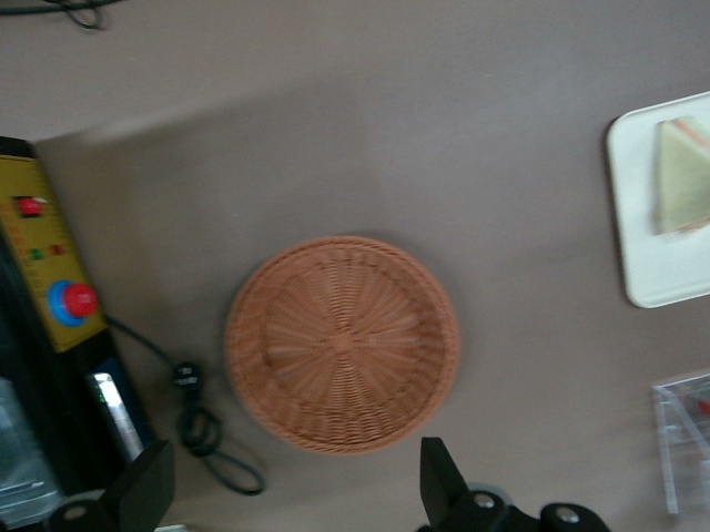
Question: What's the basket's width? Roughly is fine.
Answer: ~30cm

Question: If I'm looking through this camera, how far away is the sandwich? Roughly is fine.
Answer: ~56cm

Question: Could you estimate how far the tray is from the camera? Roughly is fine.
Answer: ~59cm

